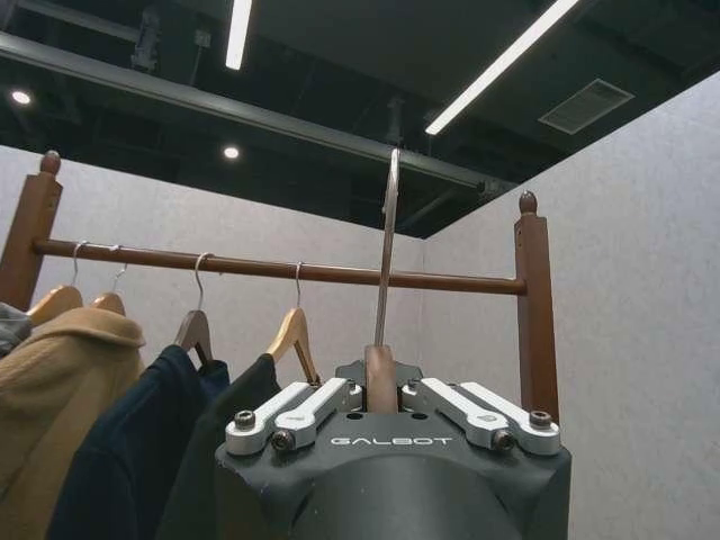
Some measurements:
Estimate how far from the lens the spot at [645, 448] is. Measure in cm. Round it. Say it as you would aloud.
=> one hundred twenty-six centimetres
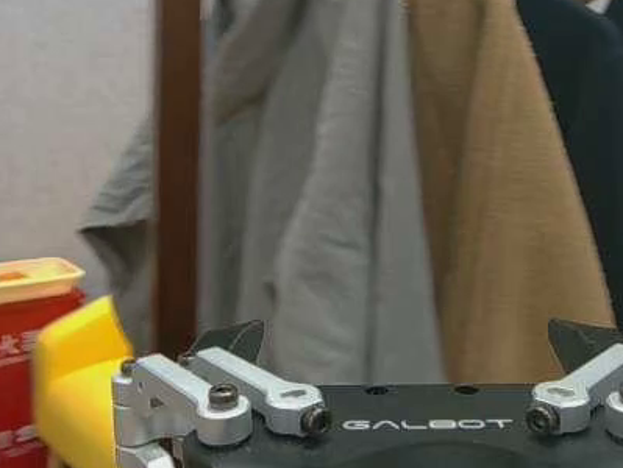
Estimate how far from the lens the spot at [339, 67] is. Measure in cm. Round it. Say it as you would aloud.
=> thirty-three centimetres
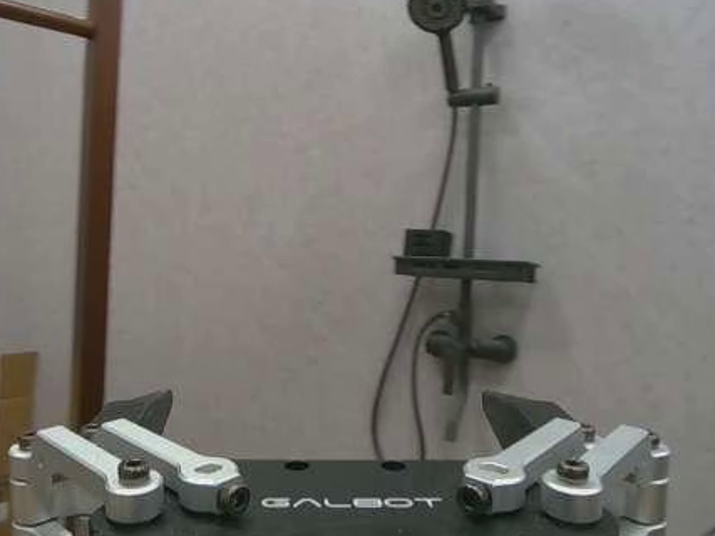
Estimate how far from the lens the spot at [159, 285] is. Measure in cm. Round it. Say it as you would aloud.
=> one hundred eighty-eight centimetres
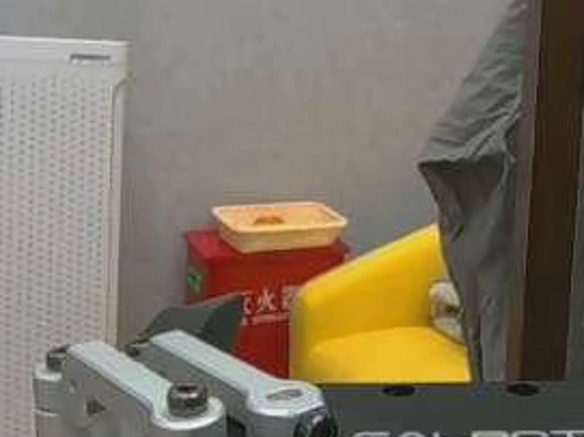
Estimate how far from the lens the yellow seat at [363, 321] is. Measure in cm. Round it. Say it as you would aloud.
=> one hundred ninety-seven centimetres
